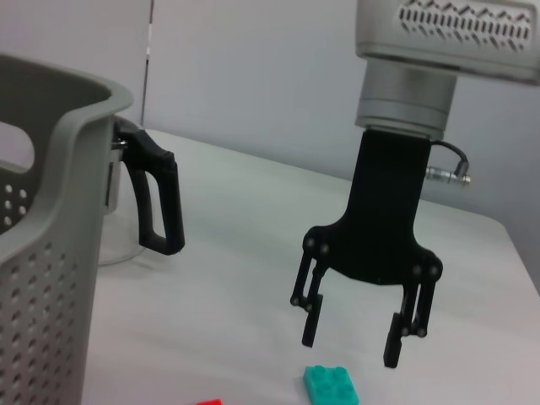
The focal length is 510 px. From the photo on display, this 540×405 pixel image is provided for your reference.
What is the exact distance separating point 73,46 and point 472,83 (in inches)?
21.62

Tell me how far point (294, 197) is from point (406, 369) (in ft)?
1.080

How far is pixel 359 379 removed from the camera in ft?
1.265

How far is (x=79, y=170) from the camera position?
0.682ft

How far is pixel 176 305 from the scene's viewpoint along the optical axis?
42.8cm

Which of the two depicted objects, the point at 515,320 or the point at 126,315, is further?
the point at 515,320

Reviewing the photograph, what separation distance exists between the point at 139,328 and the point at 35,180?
153mm

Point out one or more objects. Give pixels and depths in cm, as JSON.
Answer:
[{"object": "teal block", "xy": [331, 386], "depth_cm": 35.5}]

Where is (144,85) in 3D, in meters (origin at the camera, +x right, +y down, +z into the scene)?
(-0.196, -0.197, 0.843)

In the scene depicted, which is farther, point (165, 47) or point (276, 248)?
point (165, 47)

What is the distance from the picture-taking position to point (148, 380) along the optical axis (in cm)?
34.5

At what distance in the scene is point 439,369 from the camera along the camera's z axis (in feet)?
1.366

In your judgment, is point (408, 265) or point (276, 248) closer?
point (408, 265)

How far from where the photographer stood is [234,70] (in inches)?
31.87

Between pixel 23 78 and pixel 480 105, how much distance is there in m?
0.649

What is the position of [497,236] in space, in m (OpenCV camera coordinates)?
(0.317, 0.042, 0.709)

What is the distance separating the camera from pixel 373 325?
45.5cm

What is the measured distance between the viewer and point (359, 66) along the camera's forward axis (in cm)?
77.1
